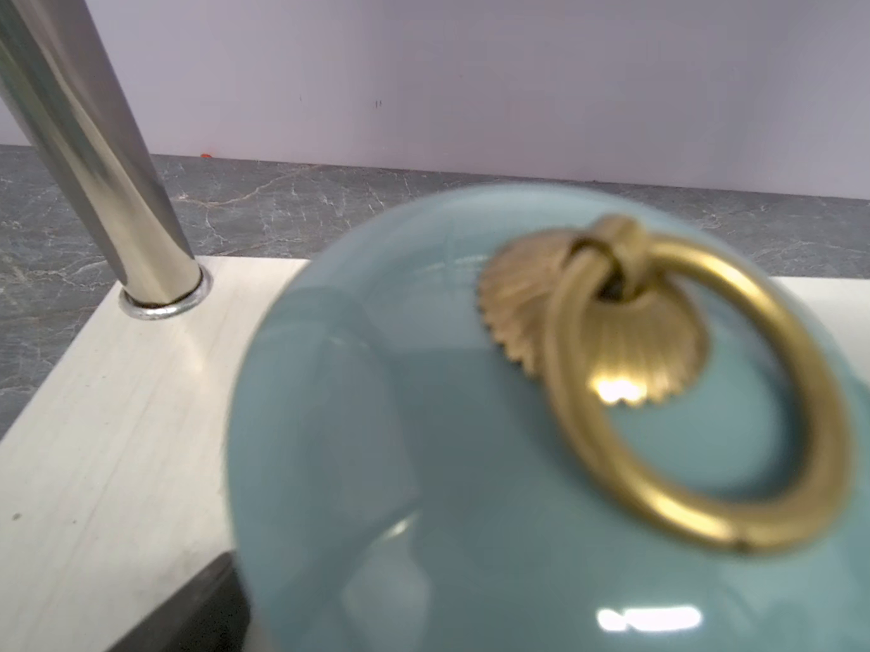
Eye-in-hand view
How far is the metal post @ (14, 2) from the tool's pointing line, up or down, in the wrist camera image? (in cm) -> 10.7 up
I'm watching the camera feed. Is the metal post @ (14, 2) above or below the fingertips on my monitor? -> above
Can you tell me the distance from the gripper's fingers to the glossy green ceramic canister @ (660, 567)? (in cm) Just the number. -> 5.0
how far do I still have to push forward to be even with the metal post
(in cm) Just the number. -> 5.4
